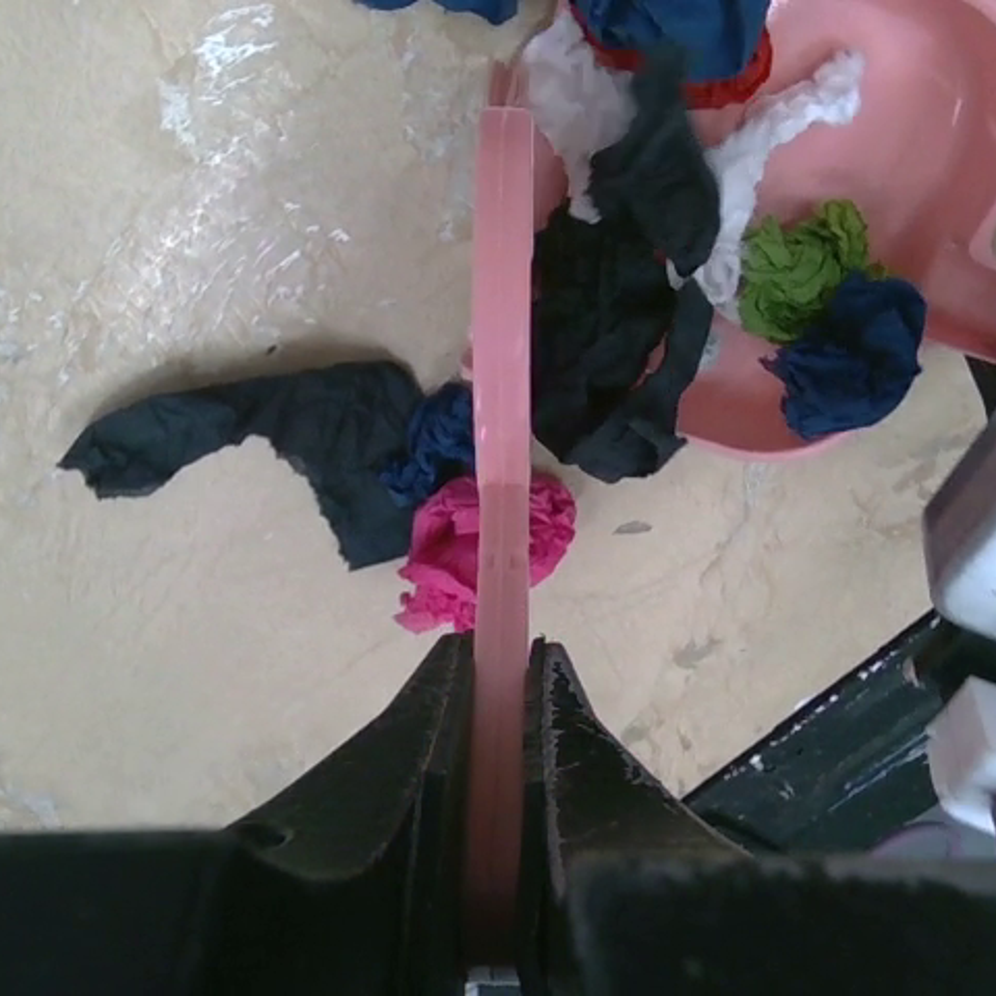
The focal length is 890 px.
**Find the true width of the dark blue scrap at (845, 368). A rough figure will do. Answer in a sentence.**
Width-wise, the dark blue scrap at (845, 368) comes in at 32 mm.

**how far away is the dark blue scrap at (845, 368) from the camera in this shot
A rough figure will do. Answer in a sentence.**
The z-distance from the camera to the dark blue scrap at (845, 368) is 250 mm.

**The dark blue scrap at (845, 368): how long? A rough figure will do. Answer in a sentence.**
The overall length of the dark blue scrap at (845, 368) works out to 54 mm.

